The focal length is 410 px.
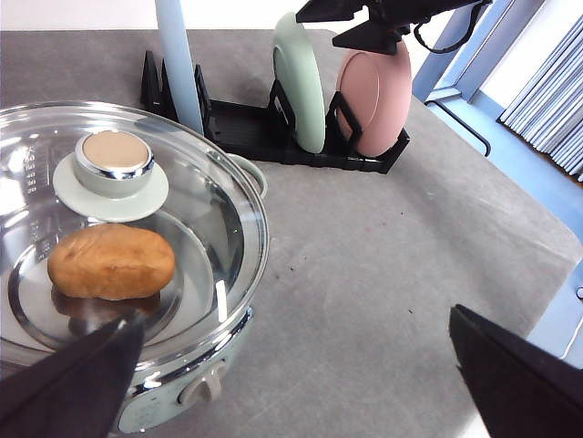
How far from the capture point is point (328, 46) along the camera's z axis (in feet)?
3.41

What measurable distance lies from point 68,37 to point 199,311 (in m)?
0.53

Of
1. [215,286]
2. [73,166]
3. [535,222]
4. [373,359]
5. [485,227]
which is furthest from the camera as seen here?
[535,222]

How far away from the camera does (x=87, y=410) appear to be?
0.09 meters

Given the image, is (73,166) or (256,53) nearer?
(73,166)

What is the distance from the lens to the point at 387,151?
2.299 feet

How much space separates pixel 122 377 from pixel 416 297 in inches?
19.73

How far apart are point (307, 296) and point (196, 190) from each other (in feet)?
0.60

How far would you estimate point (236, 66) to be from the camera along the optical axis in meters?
0.80

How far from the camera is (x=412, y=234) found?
25.60 inches

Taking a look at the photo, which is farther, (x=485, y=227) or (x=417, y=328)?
(x=485, y=227)

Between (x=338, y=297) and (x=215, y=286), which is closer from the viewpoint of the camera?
(x=215, y=286)

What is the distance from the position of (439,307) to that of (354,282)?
5.01 inches

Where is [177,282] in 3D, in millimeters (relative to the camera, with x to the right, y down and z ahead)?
(-123, 62, 404)

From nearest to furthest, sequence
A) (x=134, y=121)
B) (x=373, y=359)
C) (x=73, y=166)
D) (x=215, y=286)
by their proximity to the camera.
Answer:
(x=73, y=166), (x=134, y=121), (x=215, y=286), (x=373, y=359)

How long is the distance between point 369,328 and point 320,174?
0.27 m

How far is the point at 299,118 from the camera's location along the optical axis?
58.9 centimetres

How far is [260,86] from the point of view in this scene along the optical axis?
78.3 centimetres

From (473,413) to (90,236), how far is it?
43.5 centimetres

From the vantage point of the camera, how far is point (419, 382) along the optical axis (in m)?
0.47

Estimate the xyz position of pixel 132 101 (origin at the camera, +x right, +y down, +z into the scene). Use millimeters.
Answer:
(-251, -171, 611)

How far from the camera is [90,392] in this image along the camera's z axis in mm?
90

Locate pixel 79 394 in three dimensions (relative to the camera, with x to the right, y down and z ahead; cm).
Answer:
(-4.7, 3.7, 8.7)
